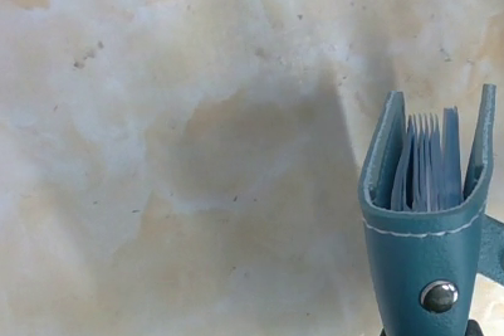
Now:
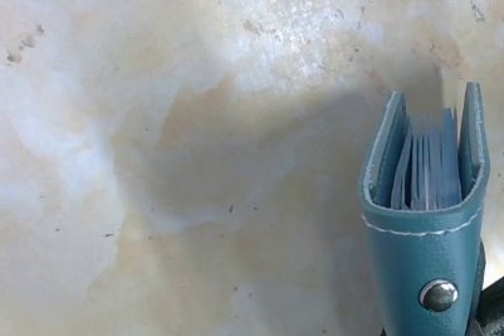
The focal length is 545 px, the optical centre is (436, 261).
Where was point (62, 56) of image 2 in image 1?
[114, 65]
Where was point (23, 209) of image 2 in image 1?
[70, 183]
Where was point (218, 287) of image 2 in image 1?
[220, 265]
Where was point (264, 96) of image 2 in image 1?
[268, 108]
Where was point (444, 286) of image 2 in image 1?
moved
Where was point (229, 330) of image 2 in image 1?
[226, 304]
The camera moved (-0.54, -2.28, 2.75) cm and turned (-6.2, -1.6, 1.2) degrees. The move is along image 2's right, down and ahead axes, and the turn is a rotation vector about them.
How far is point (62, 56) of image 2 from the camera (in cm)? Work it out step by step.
Same point in image 1: (114, 65)
Lens distortion: too large to triangulate
Depth: about 10.8 cm
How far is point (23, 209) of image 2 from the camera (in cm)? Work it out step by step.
Same point in image 1: (70, 183)
Lens distortion: too large to triangulate
Depth: about 11.2 cm
